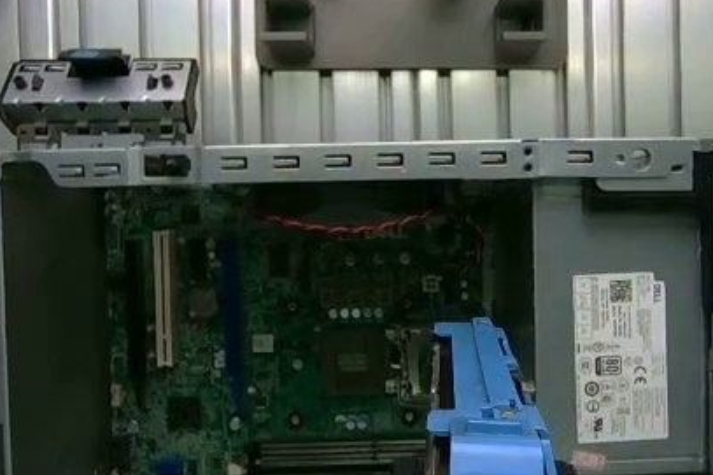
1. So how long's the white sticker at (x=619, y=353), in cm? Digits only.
7.7
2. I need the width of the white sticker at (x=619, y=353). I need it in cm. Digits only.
4.2
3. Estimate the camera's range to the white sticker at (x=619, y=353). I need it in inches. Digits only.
12.5
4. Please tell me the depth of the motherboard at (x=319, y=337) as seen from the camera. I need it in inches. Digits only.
17.7
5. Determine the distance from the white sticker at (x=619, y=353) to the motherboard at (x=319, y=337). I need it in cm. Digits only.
20.9
